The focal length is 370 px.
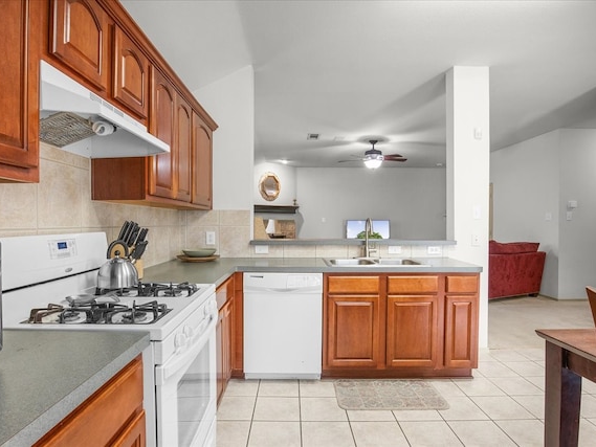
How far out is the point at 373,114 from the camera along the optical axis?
15.6 feet

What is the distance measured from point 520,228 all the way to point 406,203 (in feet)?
9.50

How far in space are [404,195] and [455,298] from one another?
6703 millimetres

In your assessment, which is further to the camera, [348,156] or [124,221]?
[348,156]

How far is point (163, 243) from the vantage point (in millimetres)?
2861

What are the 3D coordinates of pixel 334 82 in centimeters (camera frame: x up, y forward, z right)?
(140, 369, 36)

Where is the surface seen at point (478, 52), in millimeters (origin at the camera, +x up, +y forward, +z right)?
(1410, 3115, 1486)

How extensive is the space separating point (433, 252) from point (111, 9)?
2861 mm

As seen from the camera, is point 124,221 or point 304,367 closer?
point 124,221

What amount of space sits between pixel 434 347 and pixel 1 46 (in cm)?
273

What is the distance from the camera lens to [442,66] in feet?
11.0

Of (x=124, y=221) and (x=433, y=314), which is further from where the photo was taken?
(x=433, y=314)

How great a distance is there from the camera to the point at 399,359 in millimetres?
2627

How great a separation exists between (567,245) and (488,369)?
148 inches

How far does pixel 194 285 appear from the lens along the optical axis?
5.96 ft

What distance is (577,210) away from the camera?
5626 mm

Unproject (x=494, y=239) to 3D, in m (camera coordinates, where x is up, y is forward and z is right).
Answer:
(-0.30, 7.19, 3.74)

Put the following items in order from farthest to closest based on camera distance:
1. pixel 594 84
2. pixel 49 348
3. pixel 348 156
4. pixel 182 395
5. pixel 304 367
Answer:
1. pixel 348 156
2. pixel 594 84
3. pixel 304 367
4. pixel 182 395
5. pixel 49 348

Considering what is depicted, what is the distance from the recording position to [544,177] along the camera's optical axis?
19.4 ft

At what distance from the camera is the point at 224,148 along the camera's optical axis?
3.27m

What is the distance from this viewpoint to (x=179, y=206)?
2.65 metres

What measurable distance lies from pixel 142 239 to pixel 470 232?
2.69 metres

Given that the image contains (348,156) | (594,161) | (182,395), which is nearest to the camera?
(182,395)
